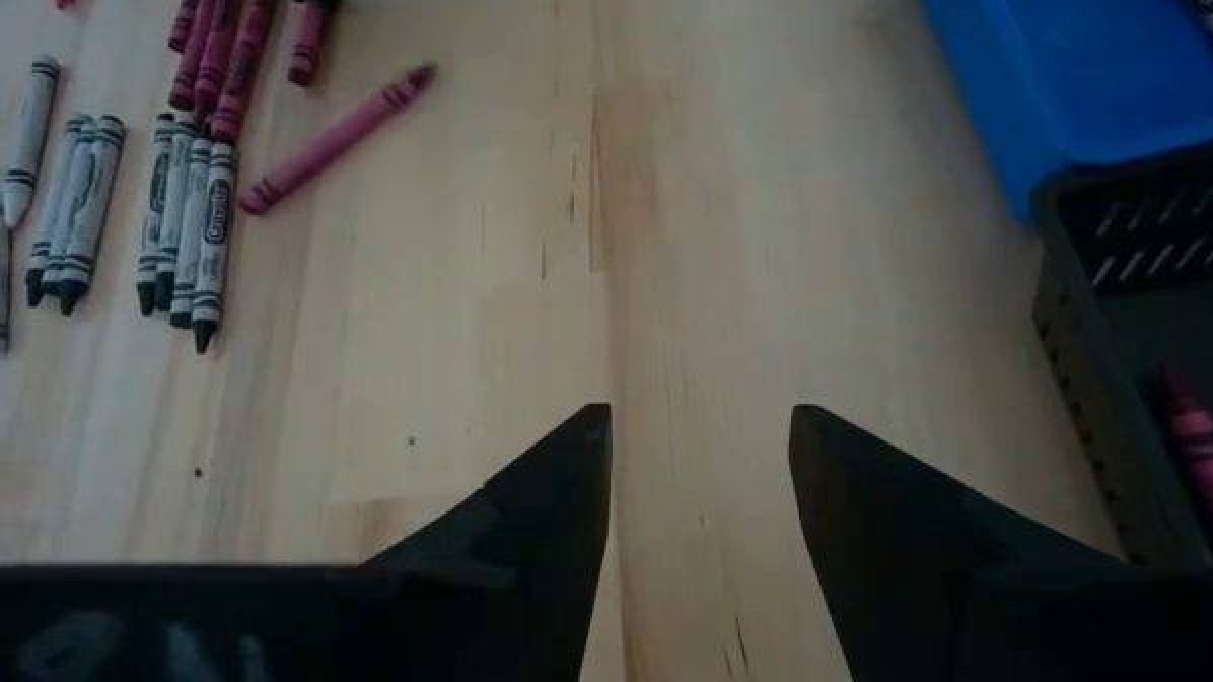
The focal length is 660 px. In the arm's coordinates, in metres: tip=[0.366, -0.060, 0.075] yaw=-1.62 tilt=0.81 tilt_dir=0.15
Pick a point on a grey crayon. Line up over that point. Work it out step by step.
Grey crayon: pixel (37, 256)
Going straight down, the gripper lands at: (752, 513)
Gap right in the image ≈ -0.273 m
Gap up in the image ≈ 0.105 m
Image right, in the arm's axes = (cos(yaw), sin(yaw)) = (cos(-1.62), sin(-1.62)) = (-0.049, -0.999)
Image up, in the arm's axes = (-sin(yaw), cos(yaw)) = (0.999, -0.049)
Move = gap right · image right + gap up · image up = -0.273 · (-0.049, -0.999) + 0.105 · (0.999, -0.049) = (0.118, 0.268) m
Target = tip + move = (0.366, -0.060) + (0.118, 0.268) = (0.484, 0.208) m
Distance to move = √(0.118² + 0.268²) = 0.293 m
Lined up to begin with (within 0.02 m)? 0.293 ≥ 0.02, so no
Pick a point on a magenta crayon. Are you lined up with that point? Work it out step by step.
Magenta crayon: pixel (386, 104)
Going straight down, the gripper lands at: (752, 513)
Gap right in the image ≈ -0.132 m
Gap up in the image ≈ 0.159 m
Image right, in the arm's axes = (cos(yaw), sin(yaw)) = (cos(-1.62), sin(-1.62)) = (-0.049, -0.999)
Image up, in the arm's axes = (-sin(yaw), cos(yaw)) = (0.999, -0.049)
Move = gap right · image right + gap up · image up = -0.132 · (-0.049, -0.999) + 0.159 · (0.999, -0.049) = (0.165, 0.124) m
Target = tip + move = (0.366, -0.060) + (0.165, 0.124) = (0.531, 0.064) m
Distance to move = √(0.165² + 0.124²) = 0.206 m
Lined up (within 0.02 m)? 0.206 ≥ 0.02, so no
